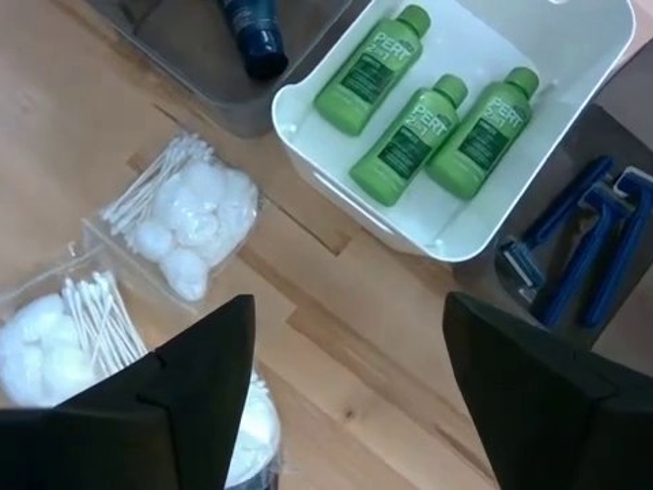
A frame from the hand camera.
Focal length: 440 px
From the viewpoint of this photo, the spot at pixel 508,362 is 0.09 m away.
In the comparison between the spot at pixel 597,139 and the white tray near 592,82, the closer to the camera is the white tray near 592,82.
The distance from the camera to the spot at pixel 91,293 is 0.28 m.
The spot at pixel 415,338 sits 0.31 m from the camera.
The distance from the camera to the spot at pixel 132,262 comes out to 0.30 m.
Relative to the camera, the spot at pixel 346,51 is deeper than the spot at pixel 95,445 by 0.24 m.
